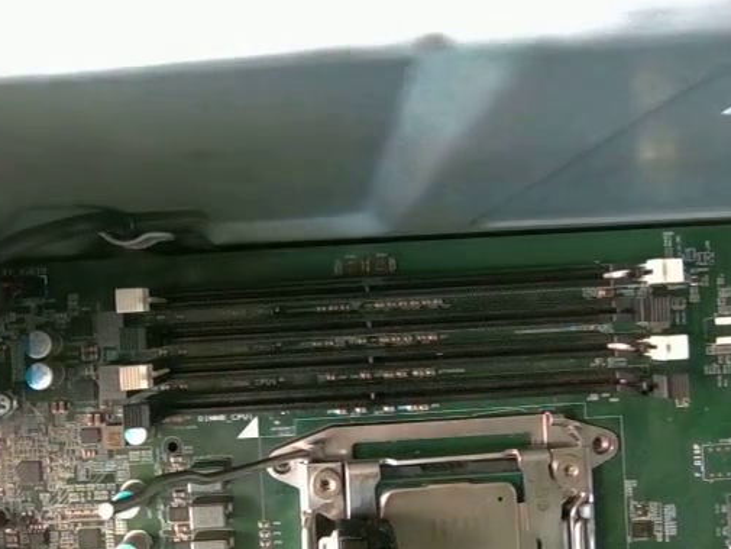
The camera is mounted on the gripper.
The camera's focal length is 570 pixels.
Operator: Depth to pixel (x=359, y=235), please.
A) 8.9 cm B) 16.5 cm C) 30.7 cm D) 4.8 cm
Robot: B)
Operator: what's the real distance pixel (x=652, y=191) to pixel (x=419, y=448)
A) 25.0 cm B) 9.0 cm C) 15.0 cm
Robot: B)
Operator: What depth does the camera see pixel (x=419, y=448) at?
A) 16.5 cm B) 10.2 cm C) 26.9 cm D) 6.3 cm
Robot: A)
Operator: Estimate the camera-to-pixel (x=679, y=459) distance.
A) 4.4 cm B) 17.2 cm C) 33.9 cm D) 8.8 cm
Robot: B)
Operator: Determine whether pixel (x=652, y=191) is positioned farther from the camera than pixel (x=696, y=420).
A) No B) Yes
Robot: A)
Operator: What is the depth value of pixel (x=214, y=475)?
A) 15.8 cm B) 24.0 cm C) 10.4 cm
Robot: A)
